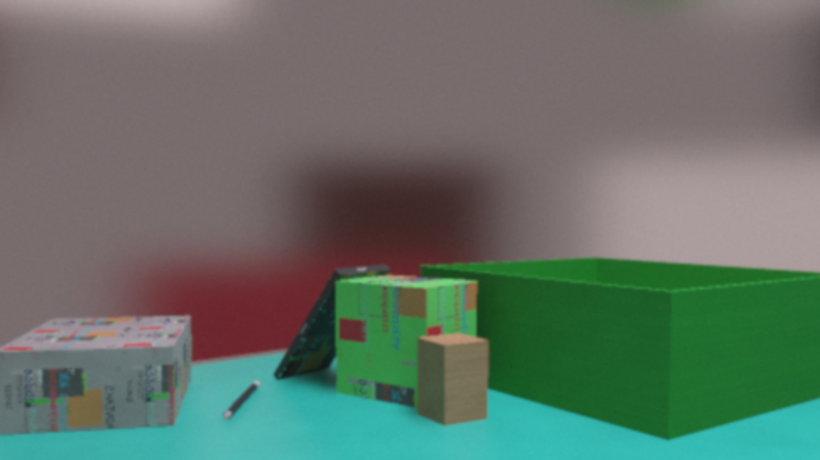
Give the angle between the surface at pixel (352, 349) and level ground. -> approx. 90°
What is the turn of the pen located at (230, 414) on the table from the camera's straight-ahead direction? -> approx. 1°
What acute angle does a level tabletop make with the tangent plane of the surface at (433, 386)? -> approx. 90°
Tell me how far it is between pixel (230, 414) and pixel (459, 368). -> approx. 180mm
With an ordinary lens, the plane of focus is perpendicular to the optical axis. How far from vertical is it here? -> approx. 1°
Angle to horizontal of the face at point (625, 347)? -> approx. 90°
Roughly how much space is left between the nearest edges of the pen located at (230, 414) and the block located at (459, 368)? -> approx. 143mm
